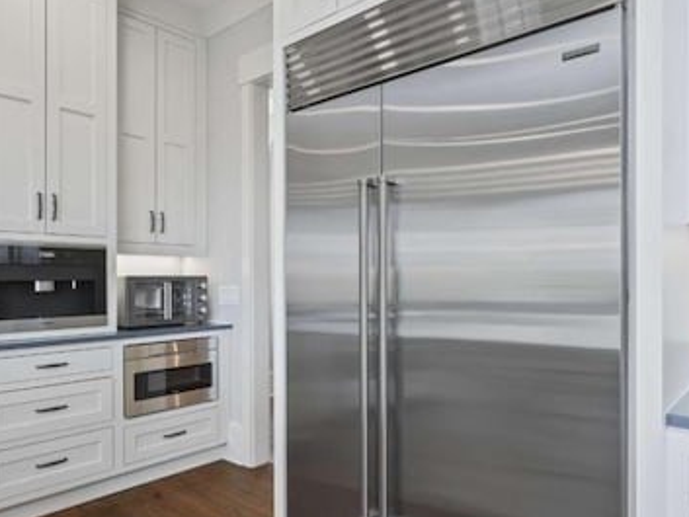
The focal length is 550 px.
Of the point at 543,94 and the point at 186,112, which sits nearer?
the point at 543,94

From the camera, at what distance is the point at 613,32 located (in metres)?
1.25

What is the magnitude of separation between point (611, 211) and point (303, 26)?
1354 mm

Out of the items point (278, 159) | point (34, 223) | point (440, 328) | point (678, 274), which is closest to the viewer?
point (678, 274)

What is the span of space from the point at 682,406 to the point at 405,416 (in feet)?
2.50

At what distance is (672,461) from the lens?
120 centimetres

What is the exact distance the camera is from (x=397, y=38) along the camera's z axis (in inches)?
68.3

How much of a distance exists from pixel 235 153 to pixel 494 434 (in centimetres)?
267

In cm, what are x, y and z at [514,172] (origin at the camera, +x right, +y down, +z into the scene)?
(45, -22, 143)

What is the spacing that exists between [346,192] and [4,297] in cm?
191

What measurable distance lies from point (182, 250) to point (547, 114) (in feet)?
9.24

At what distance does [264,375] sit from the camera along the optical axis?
11.5 feet

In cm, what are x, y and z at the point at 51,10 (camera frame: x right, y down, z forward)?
(-152, -129, 294)

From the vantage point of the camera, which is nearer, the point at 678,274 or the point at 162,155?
the point at 678,274

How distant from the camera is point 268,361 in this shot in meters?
3.56

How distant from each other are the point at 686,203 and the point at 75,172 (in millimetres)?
2853

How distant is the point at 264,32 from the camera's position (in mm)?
3383

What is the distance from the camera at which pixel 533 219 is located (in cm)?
138

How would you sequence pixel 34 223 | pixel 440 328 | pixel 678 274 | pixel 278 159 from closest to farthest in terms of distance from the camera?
pixel 678 274, pixel 440 328, pixel 278 159, pixel 34 223

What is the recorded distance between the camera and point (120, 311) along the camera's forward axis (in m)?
3.50

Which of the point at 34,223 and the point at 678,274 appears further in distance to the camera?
the point at 34,223

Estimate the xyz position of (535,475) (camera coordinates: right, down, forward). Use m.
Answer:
(0.49, 0.56, 1.38)

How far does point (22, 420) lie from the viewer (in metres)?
2.71
